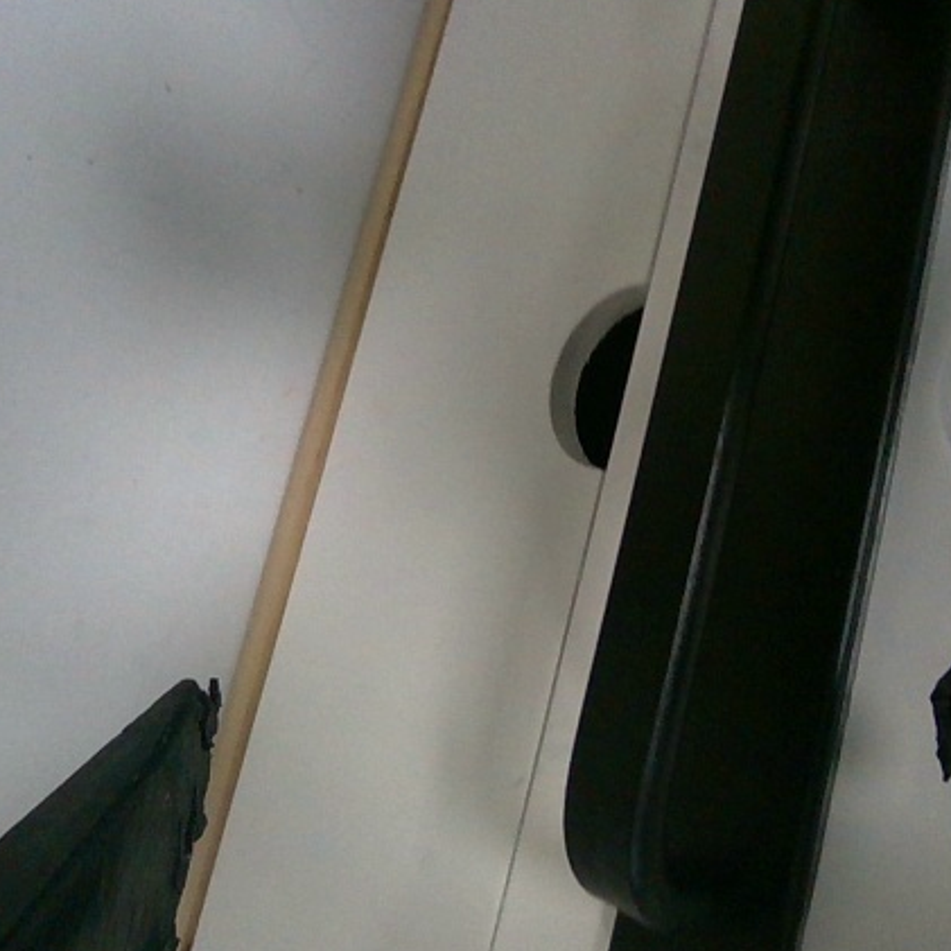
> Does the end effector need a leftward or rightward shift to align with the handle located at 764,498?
To reach the handle located at 764,498, the hand has to go right.
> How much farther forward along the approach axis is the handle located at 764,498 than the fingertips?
The along-axis distance from the fingertips to the handle located at 764,498 works out to 1.2 inches.
